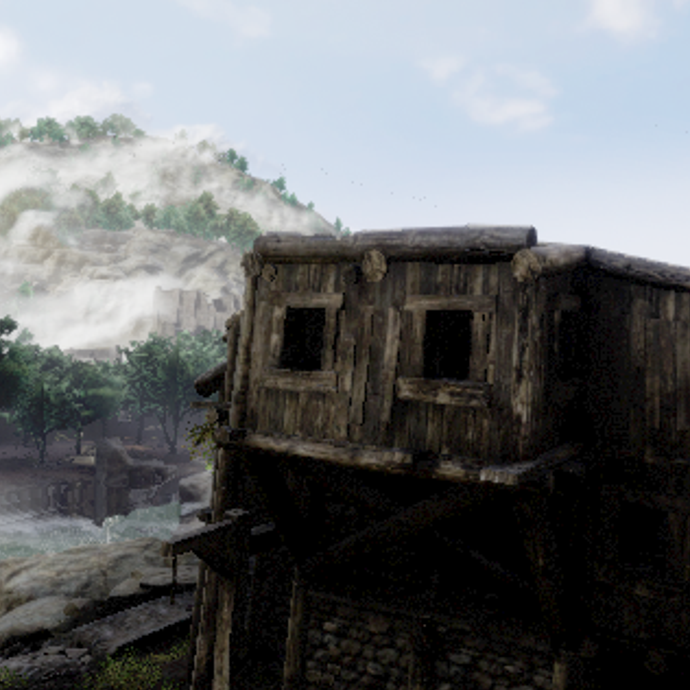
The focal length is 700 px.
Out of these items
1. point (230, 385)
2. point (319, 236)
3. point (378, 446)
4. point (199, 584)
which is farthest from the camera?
point (199, 584)

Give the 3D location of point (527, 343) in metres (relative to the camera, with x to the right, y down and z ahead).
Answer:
(2.33, 0.00, 8.52)

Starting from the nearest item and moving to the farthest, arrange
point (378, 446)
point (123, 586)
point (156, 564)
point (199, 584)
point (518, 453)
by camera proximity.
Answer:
point (518, 453)
point (378, 446)
point (199, 584)
point (123, 586)
point (156, 564)

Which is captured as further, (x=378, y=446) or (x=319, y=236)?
(x=319, y=236)

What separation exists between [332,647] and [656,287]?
26.9 ft

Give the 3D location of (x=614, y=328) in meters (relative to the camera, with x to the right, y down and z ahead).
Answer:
(4.16, -0.24, 10.15)

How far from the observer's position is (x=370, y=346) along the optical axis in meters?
9.87

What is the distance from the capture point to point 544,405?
8.91m

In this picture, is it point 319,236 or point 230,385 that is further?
point 230,385

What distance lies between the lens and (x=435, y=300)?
9.24m

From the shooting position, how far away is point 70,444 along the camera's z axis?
7677 cm

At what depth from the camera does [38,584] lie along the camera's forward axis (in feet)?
96.7

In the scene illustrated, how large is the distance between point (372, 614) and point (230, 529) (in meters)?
3.19

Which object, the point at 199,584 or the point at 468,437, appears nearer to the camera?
the point at 468,437

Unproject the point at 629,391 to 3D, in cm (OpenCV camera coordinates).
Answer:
(431, 72, 991)

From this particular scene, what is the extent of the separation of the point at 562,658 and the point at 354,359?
546 centimetres

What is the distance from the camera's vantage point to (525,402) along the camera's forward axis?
8.47 metres

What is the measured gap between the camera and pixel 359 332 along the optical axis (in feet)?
32.8

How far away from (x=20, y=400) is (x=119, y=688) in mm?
43229

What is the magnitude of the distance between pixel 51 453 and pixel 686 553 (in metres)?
67.6

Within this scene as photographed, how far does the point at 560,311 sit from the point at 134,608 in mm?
20052

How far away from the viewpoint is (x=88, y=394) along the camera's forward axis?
66.9 m

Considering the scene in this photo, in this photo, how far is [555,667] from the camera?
10116 mm
